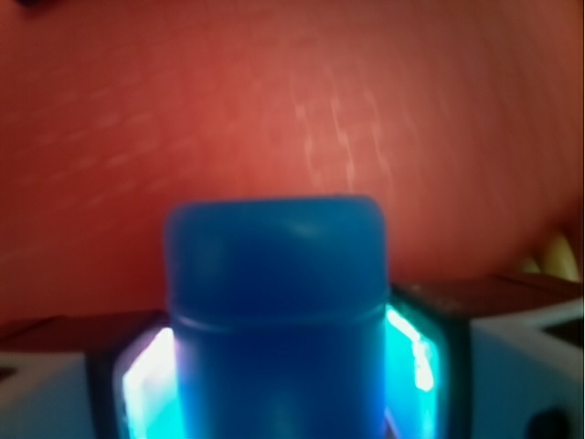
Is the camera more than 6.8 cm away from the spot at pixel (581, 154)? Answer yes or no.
yes

